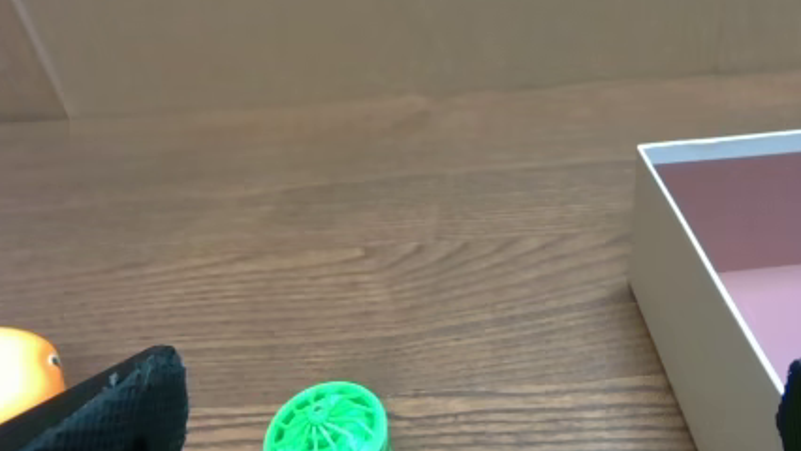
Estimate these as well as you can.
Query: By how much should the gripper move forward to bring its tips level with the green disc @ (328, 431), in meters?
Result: ~0.105 meters
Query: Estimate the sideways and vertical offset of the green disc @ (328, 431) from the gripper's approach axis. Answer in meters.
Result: 0.065 meters left; 0.138 meters down
